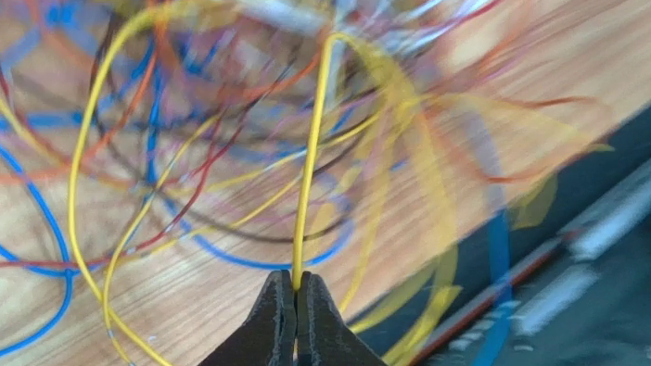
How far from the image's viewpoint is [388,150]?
0.873ft

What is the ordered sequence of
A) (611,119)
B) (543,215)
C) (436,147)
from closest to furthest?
1. (436,147)
2. (543,215)
3. (611,119)

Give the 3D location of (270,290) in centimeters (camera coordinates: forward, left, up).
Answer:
(12.8, 1.2, -2.3)

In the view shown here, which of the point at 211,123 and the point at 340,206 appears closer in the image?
the point at 211,123

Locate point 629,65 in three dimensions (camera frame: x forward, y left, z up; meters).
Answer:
(0.343, -0.168, 0.065)

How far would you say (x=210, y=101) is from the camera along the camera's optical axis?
0.228 meters

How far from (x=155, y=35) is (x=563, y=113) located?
0.210 metres

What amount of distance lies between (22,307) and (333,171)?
5.05 inches

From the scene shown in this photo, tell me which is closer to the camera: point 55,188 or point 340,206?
point 55,188

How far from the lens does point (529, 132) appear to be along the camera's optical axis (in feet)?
1.003

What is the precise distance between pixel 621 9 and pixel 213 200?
0.257 metres

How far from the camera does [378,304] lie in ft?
0.855

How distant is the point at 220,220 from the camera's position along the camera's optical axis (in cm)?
22.9

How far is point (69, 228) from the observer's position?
0.203 meters

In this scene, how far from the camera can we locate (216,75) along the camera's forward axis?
0.753 feet

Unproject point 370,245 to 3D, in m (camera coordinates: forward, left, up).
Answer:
(0.259, -0.019, -0.027)

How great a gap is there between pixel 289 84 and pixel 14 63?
10.1 centimetres

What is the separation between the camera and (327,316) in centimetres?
11.1

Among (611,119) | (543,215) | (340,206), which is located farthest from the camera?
(611,119)

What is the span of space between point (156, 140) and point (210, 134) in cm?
2.0

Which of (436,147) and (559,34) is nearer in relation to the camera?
(436,147)

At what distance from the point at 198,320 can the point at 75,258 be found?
0.050 meters

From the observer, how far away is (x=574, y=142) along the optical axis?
1.049ft
